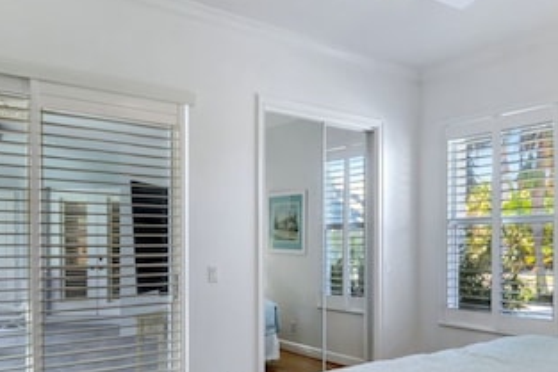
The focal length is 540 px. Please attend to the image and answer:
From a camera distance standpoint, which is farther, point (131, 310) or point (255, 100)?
point (255, 100)

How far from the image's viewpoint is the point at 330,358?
4219 mm

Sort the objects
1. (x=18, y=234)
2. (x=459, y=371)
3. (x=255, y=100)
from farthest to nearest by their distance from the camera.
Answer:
(x=255, y=100), (x=18, y=234), (x=459, y=371)

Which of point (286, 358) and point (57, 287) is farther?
point (286, 358)

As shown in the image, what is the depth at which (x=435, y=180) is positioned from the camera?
4.54 m

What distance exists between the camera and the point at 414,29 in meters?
3.88

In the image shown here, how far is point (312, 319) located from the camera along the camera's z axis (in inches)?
167

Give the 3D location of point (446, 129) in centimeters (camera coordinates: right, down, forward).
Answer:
(141, -47, 449)

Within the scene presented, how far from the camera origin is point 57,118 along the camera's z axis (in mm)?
3285

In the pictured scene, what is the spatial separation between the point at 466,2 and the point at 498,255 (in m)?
2.07

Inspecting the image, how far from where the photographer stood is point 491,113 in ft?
13.5

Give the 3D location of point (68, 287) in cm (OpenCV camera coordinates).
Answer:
(-114, 58, 317)

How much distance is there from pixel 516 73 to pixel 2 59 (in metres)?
3.27

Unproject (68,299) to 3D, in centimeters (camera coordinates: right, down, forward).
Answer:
(-114, 65, 317)

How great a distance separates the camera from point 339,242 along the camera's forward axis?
431 centimetres

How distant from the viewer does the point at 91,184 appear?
10.8ft

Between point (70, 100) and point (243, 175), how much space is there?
110cm

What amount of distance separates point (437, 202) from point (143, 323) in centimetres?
254

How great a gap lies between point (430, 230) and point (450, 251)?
0.28 metres

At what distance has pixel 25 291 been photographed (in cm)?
308

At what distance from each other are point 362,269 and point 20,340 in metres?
2.44

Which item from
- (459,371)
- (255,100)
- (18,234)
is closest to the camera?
(459,371)
